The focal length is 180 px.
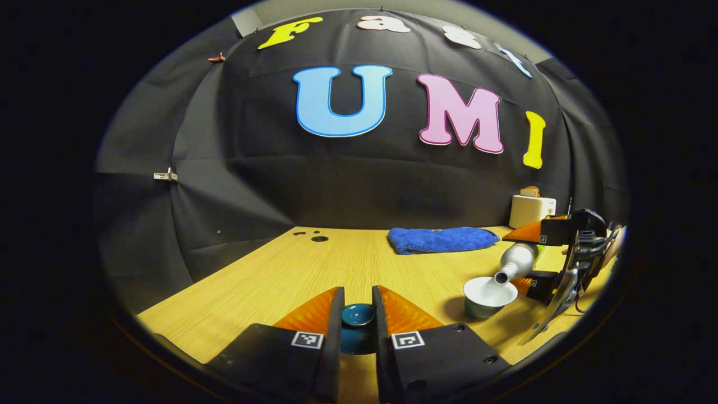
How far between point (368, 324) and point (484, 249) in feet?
1.604

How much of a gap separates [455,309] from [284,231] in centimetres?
64.2

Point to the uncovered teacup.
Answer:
(487,295)

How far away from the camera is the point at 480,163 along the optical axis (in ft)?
1.775

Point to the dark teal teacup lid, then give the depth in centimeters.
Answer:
(357, 315), 10.6 centimeters

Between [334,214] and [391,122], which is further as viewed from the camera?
[334,214]

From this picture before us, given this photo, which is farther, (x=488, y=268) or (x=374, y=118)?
(x=374, y=118)

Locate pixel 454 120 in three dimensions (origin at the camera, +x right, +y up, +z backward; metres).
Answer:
(0.335, 0.345, -0.494)

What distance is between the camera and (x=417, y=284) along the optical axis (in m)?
0.281

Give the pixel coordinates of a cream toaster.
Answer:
[530,210]

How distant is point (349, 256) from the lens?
1.383 feet

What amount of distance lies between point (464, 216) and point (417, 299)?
51.5 cm

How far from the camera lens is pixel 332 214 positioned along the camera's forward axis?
64.1 centimetres

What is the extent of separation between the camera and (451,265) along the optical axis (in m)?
0.349

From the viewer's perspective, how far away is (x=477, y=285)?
180 mm

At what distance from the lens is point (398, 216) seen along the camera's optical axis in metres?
0.631

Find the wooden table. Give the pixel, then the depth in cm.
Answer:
[314, 269], 33.8 cm

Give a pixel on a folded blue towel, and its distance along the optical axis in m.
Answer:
[442,239], 0.461 m

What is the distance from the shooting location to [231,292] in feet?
0.675

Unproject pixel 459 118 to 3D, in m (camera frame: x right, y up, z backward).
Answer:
(0.357, 0.358, -0.489)

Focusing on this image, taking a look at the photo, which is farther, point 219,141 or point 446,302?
point 219,141

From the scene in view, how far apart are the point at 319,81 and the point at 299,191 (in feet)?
1.503

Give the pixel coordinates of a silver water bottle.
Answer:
(517, 262)
